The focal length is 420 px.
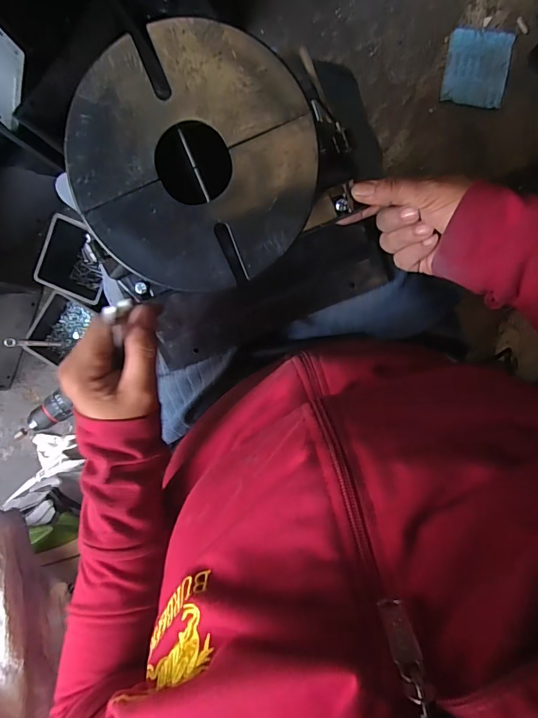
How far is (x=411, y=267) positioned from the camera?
1.186ft

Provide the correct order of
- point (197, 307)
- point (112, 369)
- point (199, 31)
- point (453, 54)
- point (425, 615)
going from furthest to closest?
point (453, 54) > point (197, 307) > point (112, 369) > point (199, 31) > point (425, 615)

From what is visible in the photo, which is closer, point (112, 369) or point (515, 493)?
point (515, 493)

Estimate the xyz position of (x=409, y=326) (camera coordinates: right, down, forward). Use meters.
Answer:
(0.147, -0.034, 0.433)

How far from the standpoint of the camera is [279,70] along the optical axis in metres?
0.19

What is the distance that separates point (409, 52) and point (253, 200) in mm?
861

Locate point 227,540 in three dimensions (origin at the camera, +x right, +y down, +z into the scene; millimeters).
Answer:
(-21, 91, 210)

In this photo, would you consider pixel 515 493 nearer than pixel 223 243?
Yes

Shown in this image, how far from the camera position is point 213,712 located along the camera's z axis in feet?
0.49

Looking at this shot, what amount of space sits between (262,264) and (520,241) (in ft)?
0.66

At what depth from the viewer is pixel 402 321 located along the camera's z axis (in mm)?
431

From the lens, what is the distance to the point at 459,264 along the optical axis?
1.058ft

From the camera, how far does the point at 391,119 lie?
0.83m

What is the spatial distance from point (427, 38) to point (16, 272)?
40.06 inches

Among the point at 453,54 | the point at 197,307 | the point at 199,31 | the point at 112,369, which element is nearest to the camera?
the point at 199,31

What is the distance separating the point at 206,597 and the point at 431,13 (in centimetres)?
105.5

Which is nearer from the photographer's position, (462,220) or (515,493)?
(515,493)

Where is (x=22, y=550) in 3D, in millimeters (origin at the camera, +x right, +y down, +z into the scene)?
(-254, 198, 429)

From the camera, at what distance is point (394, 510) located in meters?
0.19

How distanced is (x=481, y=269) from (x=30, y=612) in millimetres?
503

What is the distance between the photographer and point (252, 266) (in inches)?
8.17

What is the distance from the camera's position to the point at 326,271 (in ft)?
1.35

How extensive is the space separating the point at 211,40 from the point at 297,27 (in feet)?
2.68
